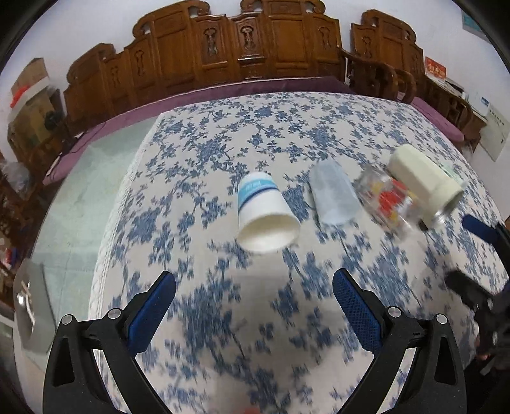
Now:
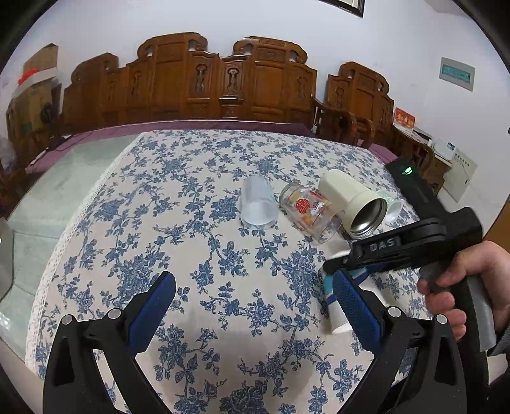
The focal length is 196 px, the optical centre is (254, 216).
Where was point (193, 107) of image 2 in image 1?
[210, 73]
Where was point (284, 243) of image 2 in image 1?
[367, 245]
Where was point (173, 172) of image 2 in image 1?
[213, 159]
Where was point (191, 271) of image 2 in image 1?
[271, 301]
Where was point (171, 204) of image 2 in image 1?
[222, 207]
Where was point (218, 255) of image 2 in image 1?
[298, 274]
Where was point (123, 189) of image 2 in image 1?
[155, 193]
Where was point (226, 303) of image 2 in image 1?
[317, 333]
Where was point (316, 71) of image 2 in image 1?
[337, 20]
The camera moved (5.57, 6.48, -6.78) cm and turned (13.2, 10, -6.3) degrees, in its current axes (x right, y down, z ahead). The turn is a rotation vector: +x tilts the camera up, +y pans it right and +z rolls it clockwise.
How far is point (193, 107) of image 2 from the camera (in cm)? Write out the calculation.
In image 1: (210, 73)
Lens distortion: too large to triangulate
Estimated depth ≈ 113.2 cm
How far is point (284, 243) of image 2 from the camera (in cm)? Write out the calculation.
In image 1: (367, 245)
Lens distortion: too large to triangulate
Estimated depth ≈ 30.2 cm
